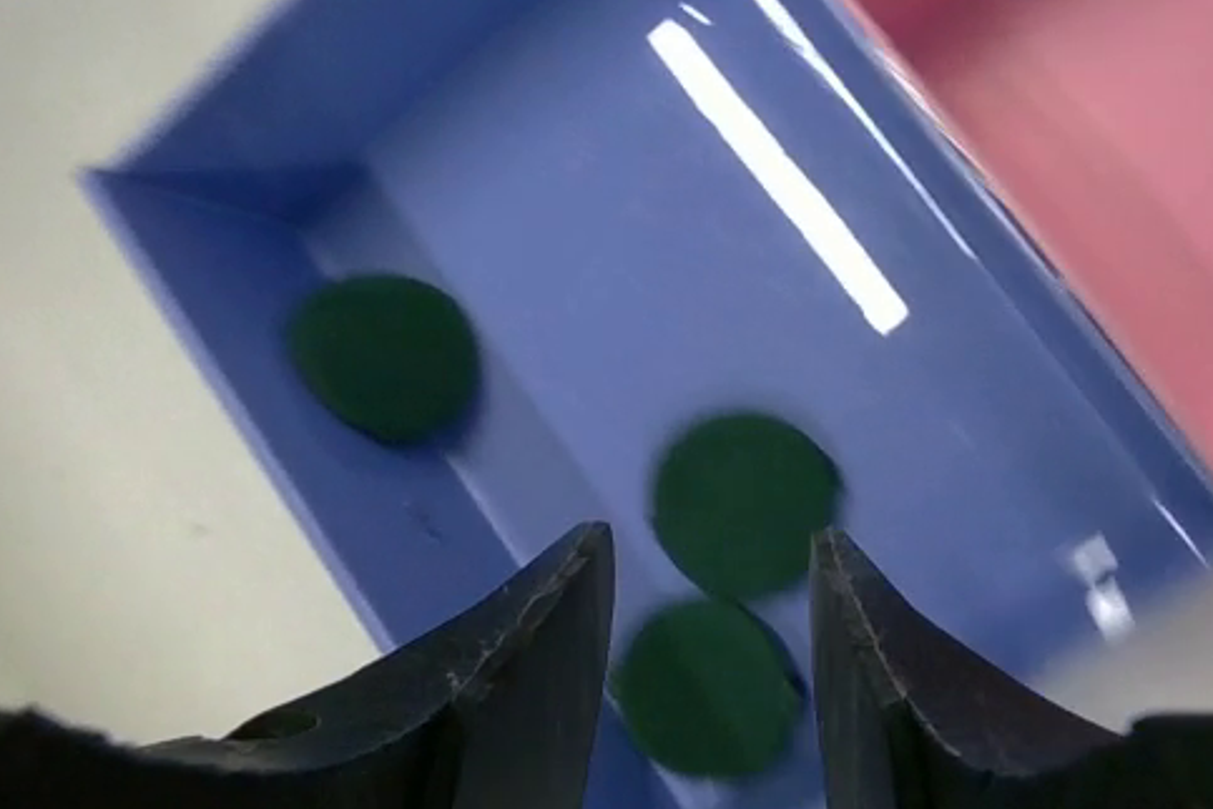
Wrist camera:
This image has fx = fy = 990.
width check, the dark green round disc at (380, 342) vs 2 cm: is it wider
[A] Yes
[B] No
A
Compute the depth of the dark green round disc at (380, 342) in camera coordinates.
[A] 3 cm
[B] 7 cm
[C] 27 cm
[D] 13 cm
C
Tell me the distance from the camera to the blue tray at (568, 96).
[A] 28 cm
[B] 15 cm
A
